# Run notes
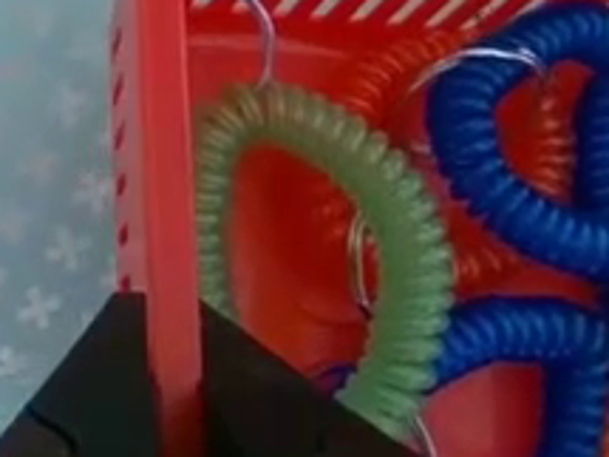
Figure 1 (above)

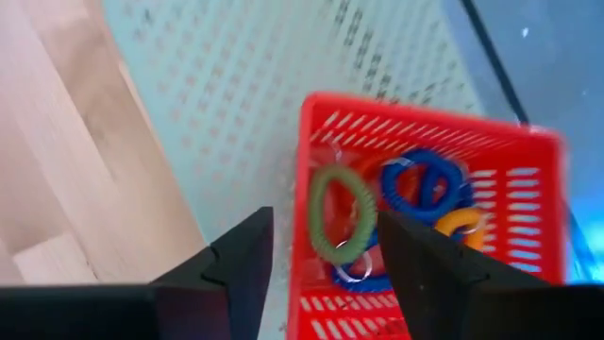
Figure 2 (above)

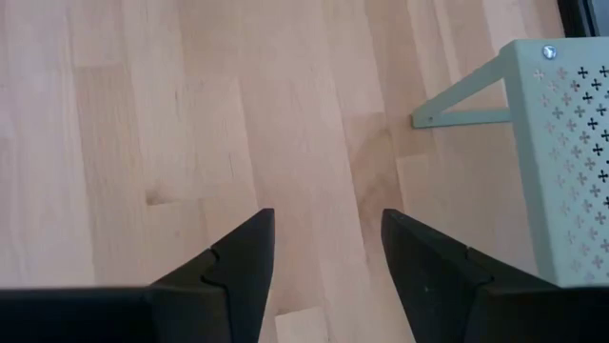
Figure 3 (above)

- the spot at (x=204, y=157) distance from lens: 11.0 inches
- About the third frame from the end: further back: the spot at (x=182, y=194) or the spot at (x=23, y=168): the spot at (x=23, y=168)
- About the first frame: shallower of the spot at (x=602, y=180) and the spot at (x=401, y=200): the spot at (x=401, y=200)
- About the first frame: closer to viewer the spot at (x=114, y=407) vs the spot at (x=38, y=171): the spot at (x=114, y=407)
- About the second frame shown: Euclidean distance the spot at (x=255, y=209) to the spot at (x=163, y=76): 6.1 inches
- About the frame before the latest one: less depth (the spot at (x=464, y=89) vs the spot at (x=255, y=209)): the spot at (x=255, y=209)
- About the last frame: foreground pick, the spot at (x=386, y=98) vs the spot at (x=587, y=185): the spot at (x=587, y=185)
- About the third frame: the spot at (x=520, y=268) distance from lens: 12.6 inches
